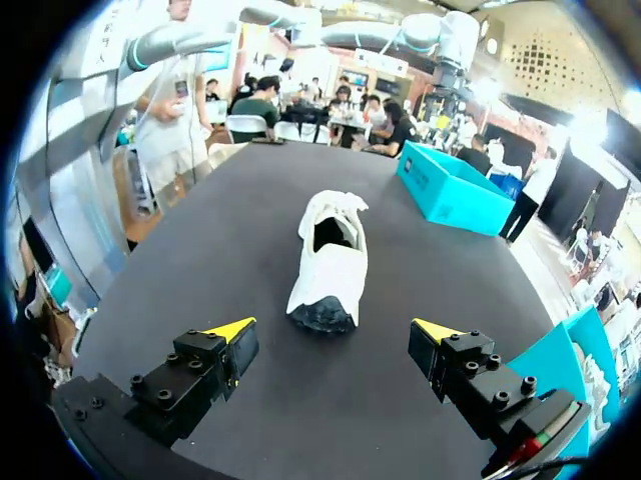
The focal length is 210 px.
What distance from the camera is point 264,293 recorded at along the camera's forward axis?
277 mm

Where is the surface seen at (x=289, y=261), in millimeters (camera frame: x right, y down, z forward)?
(-72, 25, 334)

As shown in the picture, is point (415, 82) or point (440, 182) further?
point (415, 82)

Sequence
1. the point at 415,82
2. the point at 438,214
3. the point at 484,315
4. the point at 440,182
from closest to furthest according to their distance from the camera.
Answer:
the point at 484,315, the point at 440,182, the point at 438,214, the point at 415,82

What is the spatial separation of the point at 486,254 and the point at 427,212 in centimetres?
20.7

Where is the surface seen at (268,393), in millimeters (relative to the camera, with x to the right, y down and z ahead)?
(-70, 157, 176)

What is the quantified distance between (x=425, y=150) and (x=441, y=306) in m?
0.672

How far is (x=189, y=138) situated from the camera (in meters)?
0.762

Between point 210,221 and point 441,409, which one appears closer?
point 441,409

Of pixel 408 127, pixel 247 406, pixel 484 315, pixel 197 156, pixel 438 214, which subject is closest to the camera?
pixel 247 406

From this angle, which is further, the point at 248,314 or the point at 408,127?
the point at 408,127

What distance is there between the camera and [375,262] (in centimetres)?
36.7

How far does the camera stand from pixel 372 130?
2.476 m

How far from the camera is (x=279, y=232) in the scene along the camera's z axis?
0.384 meters

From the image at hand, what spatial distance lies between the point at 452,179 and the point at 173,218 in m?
0.650

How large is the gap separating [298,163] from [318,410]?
2.287 feet

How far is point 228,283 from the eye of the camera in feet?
0.905

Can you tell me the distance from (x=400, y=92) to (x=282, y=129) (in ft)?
15.319

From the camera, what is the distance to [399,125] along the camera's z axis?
1.683 metres

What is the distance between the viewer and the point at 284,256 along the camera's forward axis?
0.340 meters

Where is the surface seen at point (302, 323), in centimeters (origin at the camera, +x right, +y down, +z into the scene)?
(-3.9, 9.5, 24.4)

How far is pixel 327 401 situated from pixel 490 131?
537.9cm

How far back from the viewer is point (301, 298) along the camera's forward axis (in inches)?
9.39
